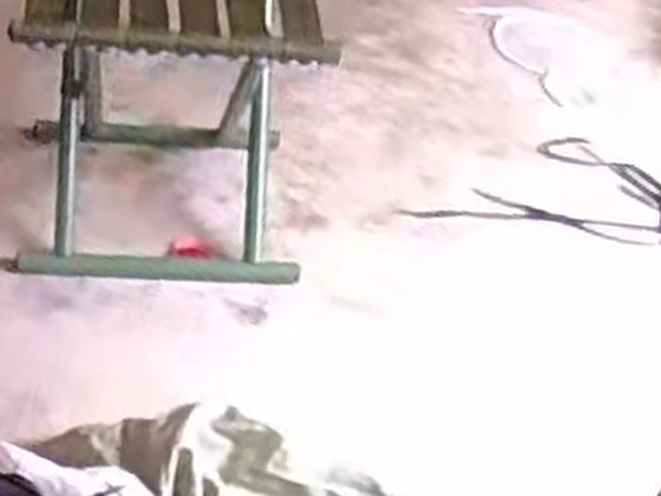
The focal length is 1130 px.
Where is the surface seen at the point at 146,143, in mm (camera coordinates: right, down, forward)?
(-233, -132, 1416)

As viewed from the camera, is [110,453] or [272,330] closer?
[110,453]

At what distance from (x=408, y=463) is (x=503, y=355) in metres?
0.259

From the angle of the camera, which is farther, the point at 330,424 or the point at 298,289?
the point at 298,289

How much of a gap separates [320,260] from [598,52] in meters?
0.662

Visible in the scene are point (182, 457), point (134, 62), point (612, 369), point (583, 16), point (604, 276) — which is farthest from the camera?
point (583, 16)

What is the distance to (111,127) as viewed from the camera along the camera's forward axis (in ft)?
4.690

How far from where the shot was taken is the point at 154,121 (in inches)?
57.17

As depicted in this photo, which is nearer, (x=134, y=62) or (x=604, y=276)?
(x=604, y=276)

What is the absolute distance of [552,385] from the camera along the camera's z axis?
116.8 centimetres

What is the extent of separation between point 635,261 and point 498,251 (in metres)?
0.154

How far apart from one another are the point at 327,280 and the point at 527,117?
461mm

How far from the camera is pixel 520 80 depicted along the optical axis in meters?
1.660

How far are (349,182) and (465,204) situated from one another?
5.84 inches

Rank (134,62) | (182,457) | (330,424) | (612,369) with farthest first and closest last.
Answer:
(134,62) → (612,369) → (330,424) → (182,457)

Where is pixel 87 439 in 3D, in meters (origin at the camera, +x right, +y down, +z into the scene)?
(-0.202, 0.159, 0.927)

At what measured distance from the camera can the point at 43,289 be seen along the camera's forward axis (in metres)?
1.178

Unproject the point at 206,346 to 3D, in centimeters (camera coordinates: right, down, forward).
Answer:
(-12.8, 10.2, 116.5)

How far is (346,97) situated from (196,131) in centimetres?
22.3

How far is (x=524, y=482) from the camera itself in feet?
3.273

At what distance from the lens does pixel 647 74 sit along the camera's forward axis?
1.669 meters

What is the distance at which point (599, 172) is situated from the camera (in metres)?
1.506

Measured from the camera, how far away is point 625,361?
3.904 ft
